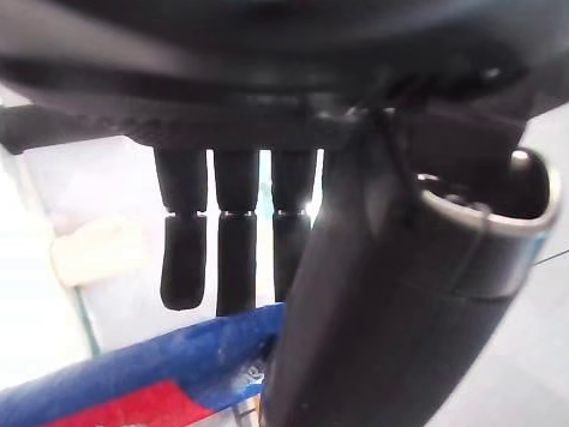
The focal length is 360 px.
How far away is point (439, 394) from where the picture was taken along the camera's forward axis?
0.063 meters

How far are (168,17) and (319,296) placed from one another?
4.9 centimetres

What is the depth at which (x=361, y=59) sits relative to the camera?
0.049 meters

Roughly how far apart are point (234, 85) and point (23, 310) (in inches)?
21.05

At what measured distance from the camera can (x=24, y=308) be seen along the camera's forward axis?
0.451m

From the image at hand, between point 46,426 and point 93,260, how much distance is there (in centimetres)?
47.1

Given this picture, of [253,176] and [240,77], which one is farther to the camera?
[253,176]

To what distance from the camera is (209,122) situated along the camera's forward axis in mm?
61

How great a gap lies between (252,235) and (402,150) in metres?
0.098

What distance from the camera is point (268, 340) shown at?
0.372ft

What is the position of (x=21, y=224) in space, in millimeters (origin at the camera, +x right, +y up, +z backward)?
(-328, -15, -443)

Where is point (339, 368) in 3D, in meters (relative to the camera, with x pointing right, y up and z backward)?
(0.010, -0.029, -0.065)

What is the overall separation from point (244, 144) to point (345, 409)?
55 millimetres

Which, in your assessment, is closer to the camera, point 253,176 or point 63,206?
point 253,176

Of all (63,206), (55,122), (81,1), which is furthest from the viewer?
(63,206)

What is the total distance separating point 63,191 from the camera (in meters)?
0.547

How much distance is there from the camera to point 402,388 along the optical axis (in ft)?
0.204

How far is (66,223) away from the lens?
0.561 m

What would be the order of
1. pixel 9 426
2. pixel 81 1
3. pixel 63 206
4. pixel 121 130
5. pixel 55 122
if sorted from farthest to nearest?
pixel 63 206
pixel 55 122
pixel 9 426
pixel 121 130
pixel 81 1

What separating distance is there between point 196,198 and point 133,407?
0.250ft

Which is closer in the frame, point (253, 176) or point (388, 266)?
point (388, 266)

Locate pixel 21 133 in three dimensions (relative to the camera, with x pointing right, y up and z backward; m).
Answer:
(-0.319, 0.096, -0.439)

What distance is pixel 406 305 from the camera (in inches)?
2.20
